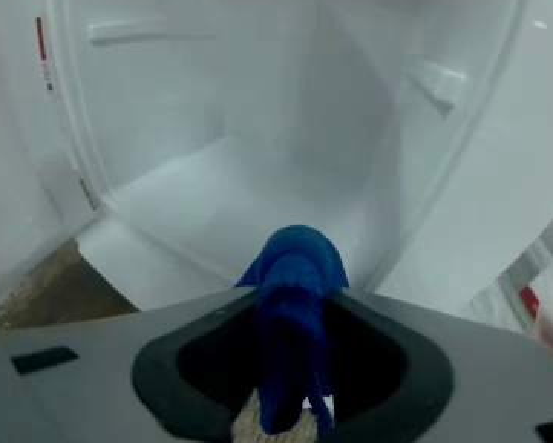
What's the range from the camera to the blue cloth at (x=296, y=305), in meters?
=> ~0.092 meters
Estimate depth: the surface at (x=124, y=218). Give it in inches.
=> ~8.2 inches
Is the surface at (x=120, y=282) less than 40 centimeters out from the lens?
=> Yes
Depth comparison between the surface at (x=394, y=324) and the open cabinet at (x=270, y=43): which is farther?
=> The open cabinet at (x=270, y=43)
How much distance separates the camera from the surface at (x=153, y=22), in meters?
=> ~0.136 meters
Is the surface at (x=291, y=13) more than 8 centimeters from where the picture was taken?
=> Yes
